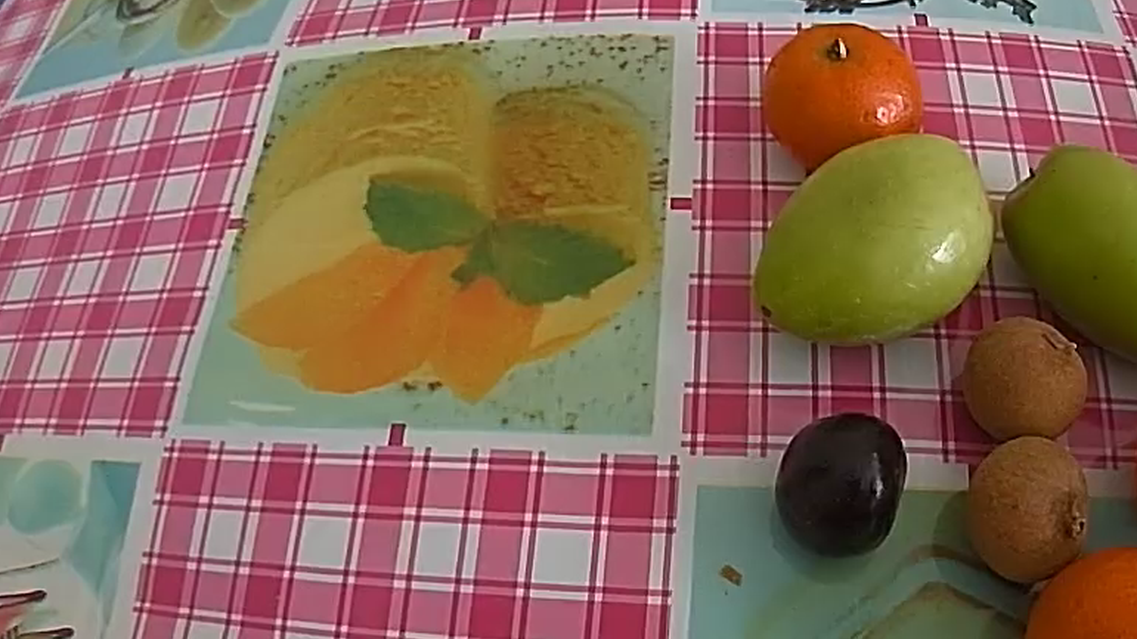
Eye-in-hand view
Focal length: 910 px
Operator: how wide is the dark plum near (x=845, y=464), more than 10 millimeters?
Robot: yes
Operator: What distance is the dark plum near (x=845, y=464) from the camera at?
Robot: 158 millimeters
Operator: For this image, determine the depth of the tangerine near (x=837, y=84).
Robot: 180 millimeters
